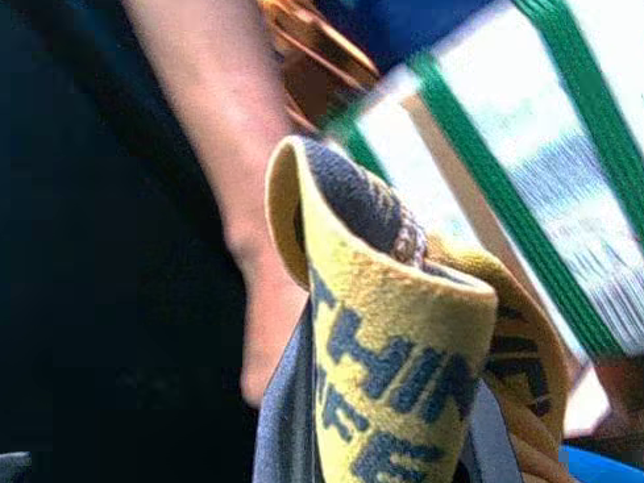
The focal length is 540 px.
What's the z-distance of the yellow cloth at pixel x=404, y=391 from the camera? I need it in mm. 53 millimetres.
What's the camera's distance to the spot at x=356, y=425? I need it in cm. 5.6 centimetres.
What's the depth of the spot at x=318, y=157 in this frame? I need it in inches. 2.5 inches.
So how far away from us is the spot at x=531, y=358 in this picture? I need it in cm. 10.2 centimetres.
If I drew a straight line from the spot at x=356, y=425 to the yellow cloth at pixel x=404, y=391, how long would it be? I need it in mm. 7 millimetres.
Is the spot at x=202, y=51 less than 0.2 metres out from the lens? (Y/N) N.
